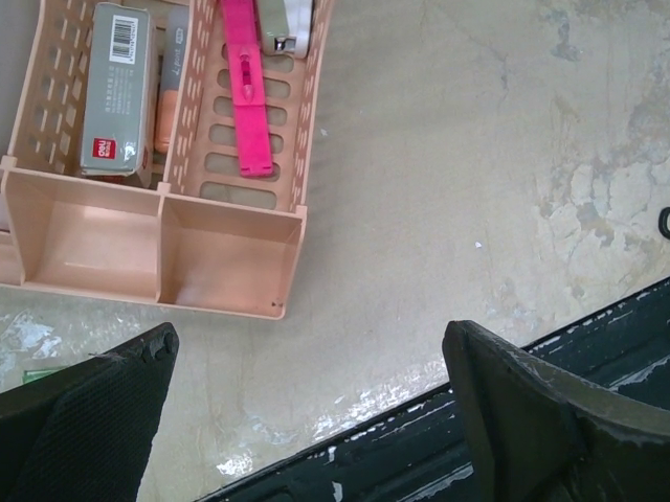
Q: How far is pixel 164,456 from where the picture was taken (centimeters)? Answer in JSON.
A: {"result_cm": 31.6}
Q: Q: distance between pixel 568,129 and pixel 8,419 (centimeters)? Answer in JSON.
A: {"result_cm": 47.8}
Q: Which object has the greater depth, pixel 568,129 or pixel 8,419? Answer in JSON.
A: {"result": "pixel 568,129"}
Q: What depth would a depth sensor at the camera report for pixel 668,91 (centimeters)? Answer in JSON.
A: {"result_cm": 46.7}
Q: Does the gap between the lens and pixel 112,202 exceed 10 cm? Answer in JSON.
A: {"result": true}
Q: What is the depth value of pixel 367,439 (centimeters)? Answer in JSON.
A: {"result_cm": 34.5}
